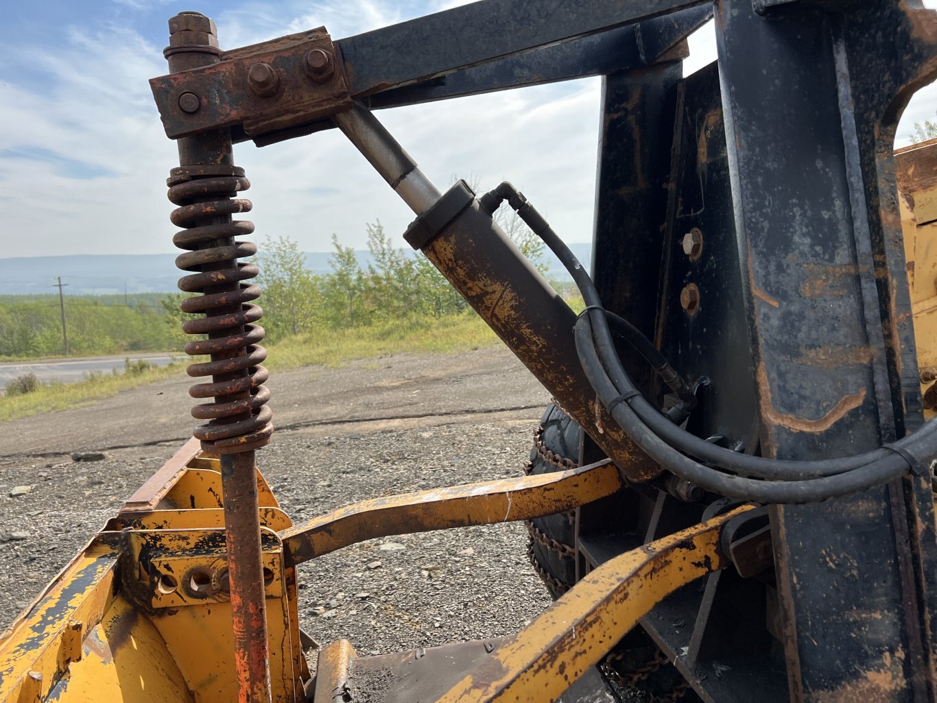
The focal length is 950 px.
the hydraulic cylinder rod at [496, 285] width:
0.092m.
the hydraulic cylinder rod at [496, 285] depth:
1.216m.
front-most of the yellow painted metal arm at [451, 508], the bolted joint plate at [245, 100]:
The bolted joint plate.
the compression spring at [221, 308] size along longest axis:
0.347m.
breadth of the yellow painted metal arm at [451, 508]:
0.057m.
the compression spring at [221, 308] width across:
0.090m.
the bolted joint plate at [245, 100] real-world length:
0.222m.
